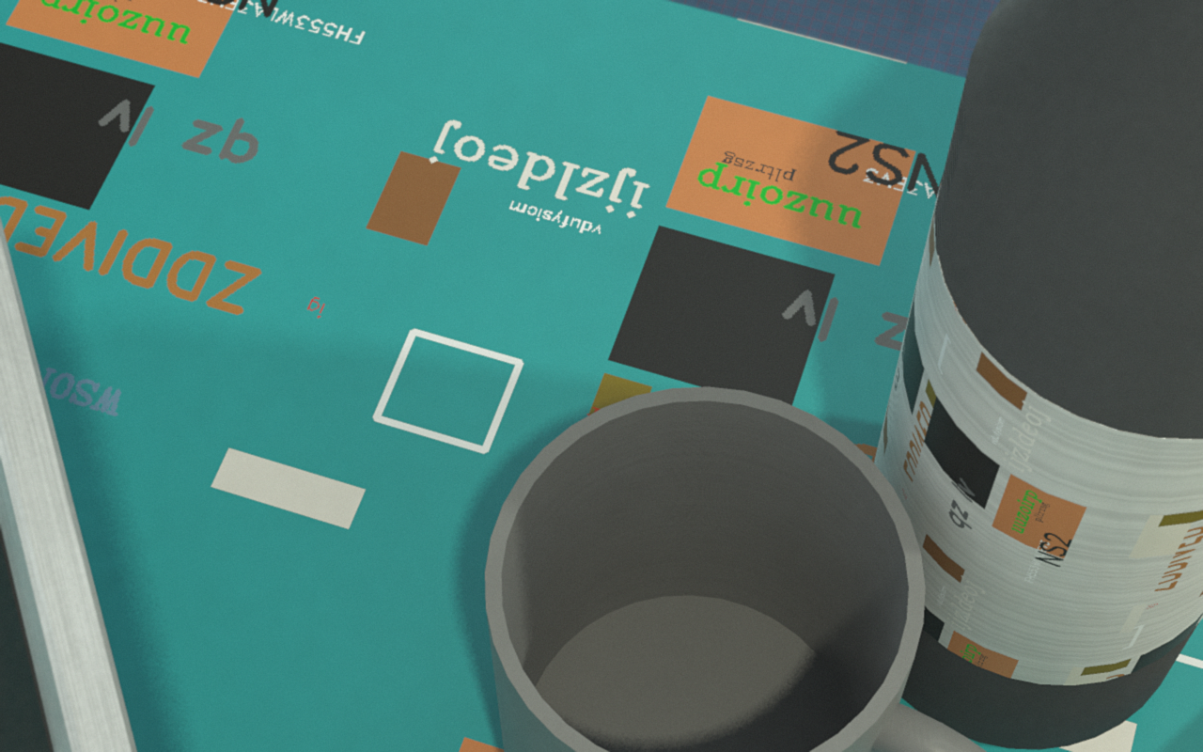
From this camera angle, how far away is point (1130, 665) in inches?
17.46

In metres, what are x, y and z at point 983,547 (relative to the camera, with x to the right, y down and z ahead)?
(0.071, 0.032, 0.407)

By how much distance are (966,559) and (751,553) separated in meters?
0.07

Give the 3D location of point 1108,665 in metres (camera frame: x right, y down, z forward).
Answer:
(0.102, 0.058, 0.440)

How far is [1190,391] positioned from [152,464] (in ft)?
0.88

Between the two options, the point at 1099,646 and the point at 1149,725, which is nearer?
the point at 1099,646

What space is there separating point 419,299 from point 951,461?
0.18 meters

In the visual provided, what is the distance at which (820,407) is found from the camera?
1.719 ft

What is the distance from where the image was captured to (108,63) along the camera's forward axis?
574 mm

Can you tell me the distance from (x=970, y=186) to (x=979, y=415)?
2.00 inches

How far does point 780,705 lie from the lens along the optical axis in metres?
0.48

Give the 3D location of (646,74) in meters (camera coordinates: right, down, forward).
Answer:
(0.012, -0.079, 0.572)

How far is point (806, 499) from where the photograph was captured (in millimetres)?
435

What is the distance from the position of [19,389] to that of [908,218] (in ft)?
0.98

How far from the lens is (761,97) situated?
568mm

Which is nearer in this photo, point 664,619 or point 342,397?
point 664,619

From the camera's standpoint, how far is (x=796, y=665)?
48.8 cm

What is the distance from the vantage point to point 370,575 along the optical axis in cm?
50.3

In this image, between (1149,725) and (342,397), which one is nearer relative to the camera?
(1149,725)

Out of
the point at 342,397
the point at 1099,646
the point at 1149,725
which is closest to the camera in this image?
the point at 1099,646

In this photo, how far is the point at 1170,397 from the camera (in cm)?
34.0

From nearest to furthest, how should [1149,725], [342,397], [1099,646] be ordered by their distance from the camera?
1. [1099,646]
2. [1149,725]
3. [342,397]

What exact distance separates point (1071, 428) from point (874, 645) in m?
0.10
